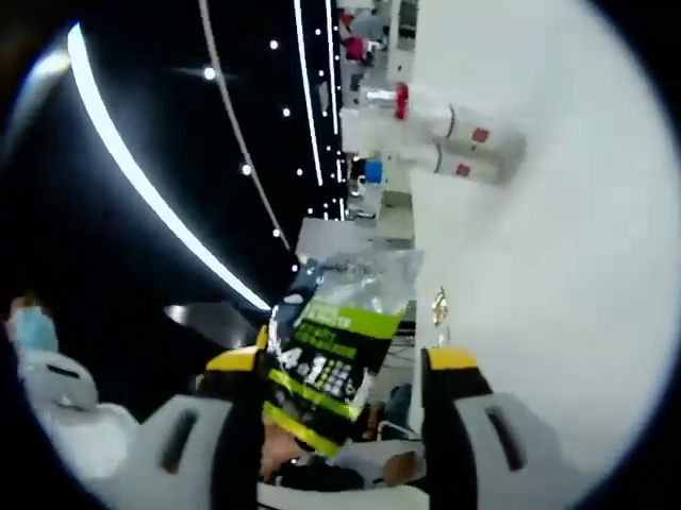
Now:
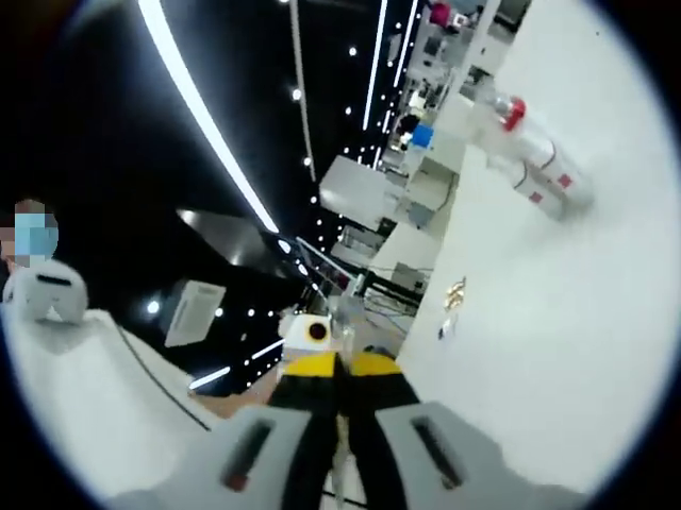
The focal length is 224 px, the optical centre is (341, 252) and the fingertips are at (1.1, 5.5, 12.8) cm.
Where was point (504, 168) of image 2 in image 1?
[416, 156]
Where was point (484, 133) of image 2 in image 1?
[383, 134]
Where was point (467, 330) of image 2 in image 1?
[461, 337]
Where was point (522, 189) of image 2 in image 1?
[445, 168]
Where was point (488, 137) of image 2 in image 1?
[389, 135]
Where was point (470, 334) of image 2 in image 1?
[465, 339]
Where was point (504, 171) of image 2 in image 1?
[420, 161]
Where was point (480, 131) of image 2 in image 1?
[379, 134]
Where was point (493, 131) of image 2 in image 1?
[390, 127]
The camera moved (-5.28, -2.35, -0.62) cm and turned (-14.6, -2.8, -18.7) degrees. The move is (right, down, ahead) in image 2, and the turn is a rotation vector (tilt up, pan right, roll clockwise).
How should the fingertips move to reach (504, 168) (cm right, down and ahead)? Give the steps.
Same point in image 1: (416, 156)
Lens distortion: too large to triangulate
Depth: about 17.8 cm
Right of the camera: about 17.4 cm
Down from the camera: about -9.0 cm
Offset = (right, down, depth) - fingertips = (17.4, -9.0, 17.8) - (1.1, 5.5, 12.8) = (16.3, -14.5, 5.0) cm
Between the fingers? no
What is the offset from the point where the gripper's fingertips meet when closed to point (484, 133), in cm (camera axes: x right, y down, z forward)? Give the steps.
Same point in image 1: (383, 134)
Lens distortion: too large to triangulate
Depth: about 17.9 cm
Right of the camera: about 15.5 cm
Down from the camera: about -12.9 cm
Offset = (right, down, depth) - fingertips = (15.5, -12.9, 17.9) - (1.1, 5.5, 12.8) = (14.4, -18.4, 5.1) cm
Between the fingers? no
